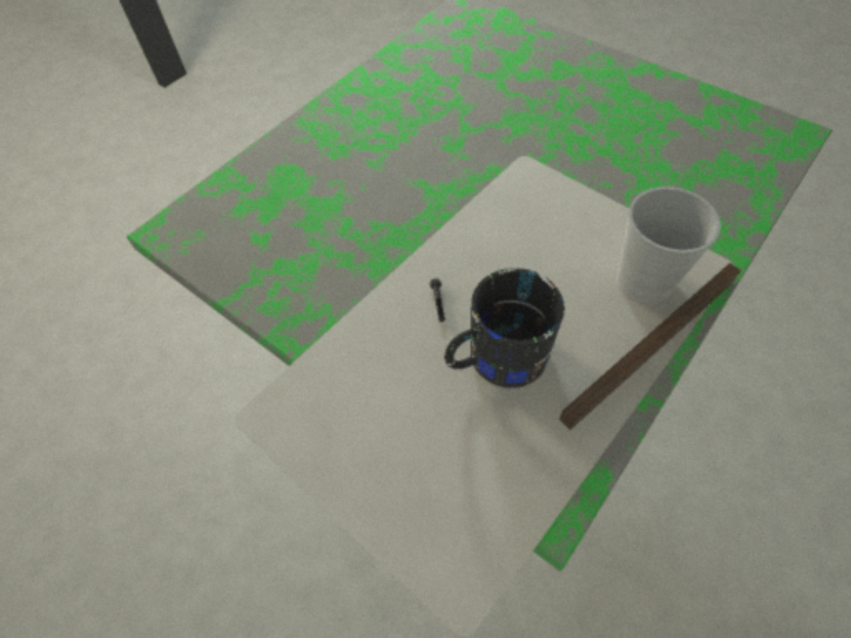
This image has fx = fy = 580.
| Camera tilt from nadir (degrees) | 33 |
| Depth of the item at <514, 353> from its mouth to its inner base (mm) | 91 |
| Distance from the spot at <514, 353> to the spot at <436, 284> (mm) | 163 |
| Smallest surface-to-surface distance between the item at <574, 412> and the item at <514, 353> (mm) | 45 |
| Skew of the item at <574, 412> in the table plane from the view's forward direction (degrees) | 53 |
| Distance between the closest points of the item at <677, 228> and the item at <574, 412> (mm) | 18 |
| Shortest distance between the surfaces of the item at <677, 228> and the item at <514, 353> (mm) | 99 |
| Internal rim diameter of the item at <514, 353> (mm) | 79 |
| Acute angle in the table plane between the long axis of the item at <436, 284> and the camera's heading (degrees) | 5 |
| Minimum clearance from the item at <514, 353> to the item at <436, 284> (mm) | 37 |
